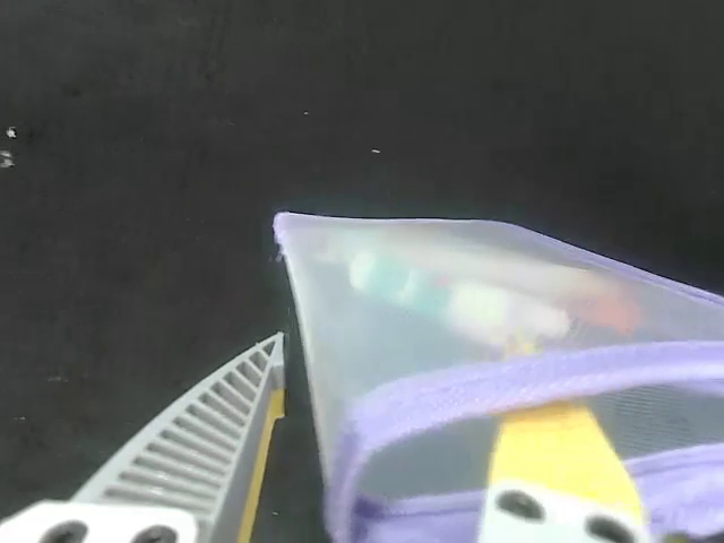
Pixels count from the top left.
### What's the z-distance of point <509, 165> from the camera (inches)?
Around 12.0 in

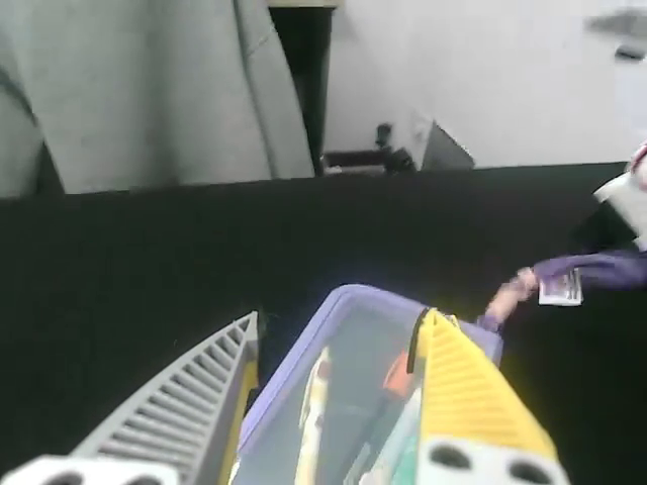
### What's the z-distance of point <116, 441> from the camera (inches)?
Around 3.1 in

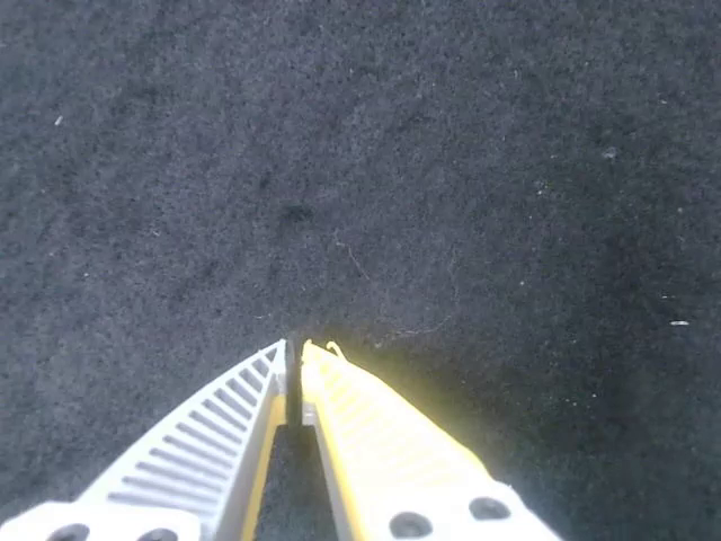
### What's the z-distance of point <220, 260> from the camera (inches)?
Around 5.5 in

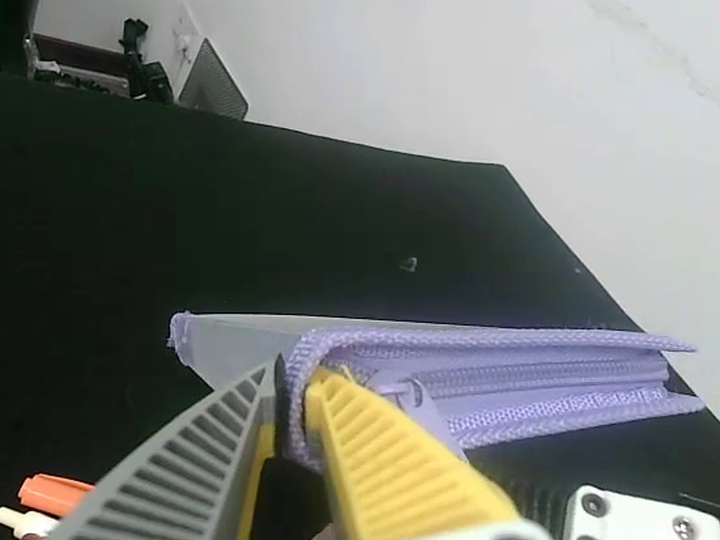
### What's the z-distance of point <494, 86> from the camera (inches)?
Around 29.9 in

